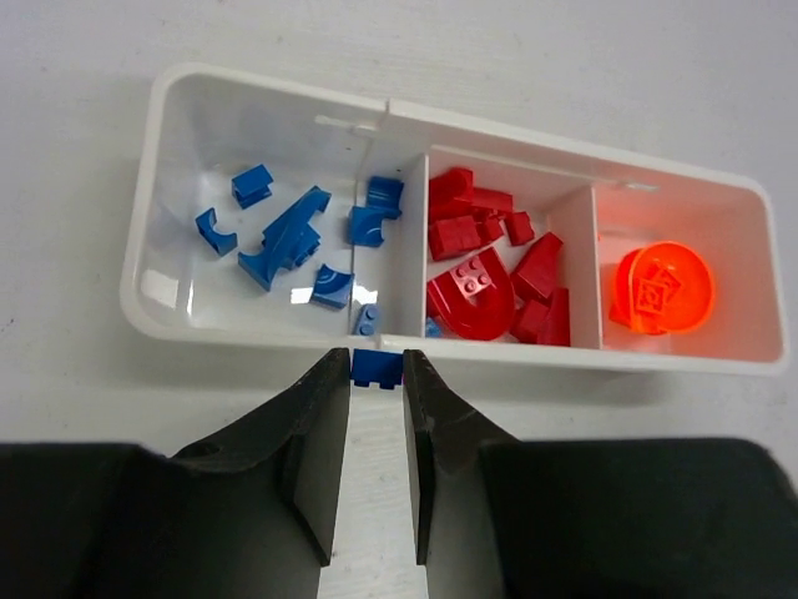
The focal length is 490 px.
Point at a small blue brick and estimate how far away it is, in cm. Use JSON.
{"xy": [333, 286], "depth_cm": 22.4}
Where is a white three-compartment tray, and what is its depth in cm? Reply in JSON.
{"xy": [217, 121], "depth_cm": 19.5}
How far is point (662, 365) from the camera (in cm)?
20.4
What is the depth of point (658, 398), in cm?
27.6
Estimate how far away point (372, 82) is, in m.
0.260
